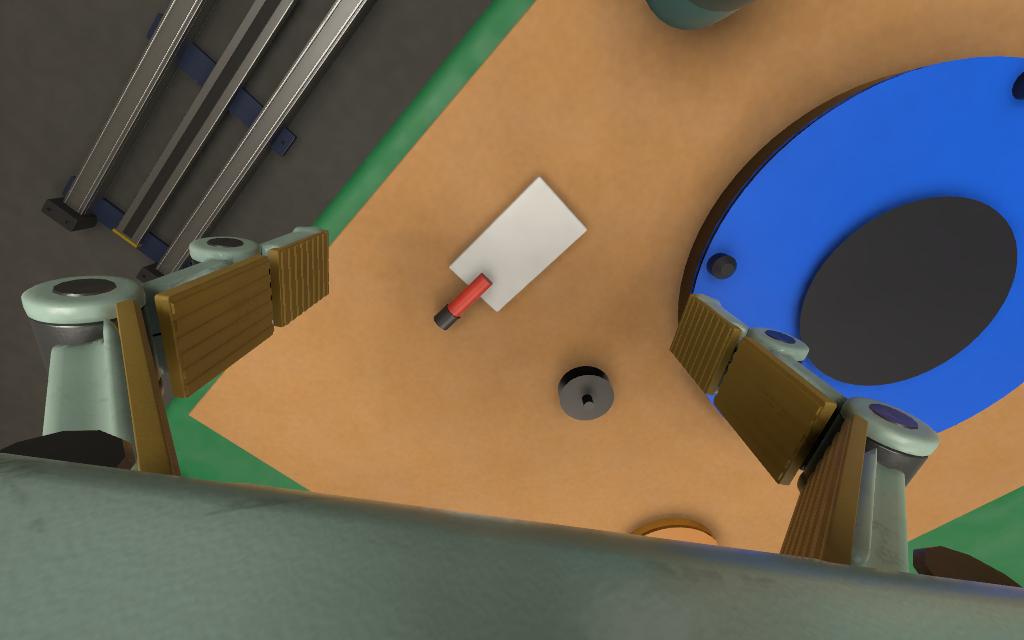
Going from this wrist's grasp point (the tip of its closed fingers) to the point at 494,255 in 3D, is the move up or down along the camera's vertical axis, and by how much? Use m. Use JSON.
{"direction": "up", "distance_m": 0.033}

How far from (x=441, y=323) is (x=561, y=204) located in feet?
0.395

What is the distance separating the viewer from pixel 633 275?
0.297 m

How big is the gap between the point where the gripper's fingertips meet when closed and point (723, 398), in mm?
105

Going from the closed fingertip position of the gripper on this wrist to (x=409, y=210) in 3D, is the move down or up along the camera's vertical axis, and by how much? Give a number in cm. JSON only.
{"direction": "up", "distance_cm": 6.3}

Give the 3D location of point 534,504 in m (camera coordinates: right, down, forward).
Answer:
(0.022, 0.181, 0.392)

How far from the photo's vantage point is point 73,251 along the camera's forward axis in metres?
1.026

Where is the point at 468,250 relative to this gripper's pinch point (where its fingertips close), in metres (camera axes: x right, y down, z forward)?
(-0.029, -0.036, 0.085)

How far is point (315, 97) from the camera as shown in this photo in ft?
2.901

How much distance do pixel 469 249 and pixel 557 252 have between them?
0.063 meters

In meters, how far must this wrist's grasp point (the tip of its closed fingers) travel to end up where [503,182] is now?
0.107

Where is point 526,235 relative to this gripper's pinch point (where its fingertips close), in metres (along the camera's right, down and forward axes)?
(0.012, -0.046, 0.080)

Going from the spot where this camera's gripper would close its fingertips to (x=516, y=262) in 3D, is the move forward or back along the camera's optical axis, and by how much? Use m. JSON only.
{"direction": "forward", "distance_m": 0.088}

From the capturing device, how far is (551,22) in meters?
0.234

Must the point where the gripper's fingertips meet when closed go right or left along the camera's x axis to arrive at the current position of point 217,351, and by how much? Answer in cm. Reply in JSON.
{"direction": "left", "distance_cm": 9.0}

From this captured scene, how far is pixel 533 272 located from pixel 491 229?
0.043 meters

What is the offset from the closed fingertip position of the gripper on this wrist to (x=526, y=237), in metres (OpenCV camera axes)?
(0.012, -0.044, 0.081)

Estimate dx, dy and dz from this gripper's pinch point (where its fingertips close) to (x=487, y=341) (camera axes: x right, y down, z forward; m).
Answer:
(-0.018, 0.031, 0.120)

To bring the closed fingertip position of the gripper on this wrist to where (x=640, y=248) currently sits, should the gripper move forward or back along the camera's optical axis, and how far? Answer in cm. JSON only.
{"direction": "forward", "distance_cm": 8.9}

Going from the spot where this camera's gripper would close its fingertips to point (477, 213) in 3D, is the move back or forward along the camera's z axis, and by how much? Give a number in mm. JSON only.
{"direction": "forward", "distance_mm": 79}
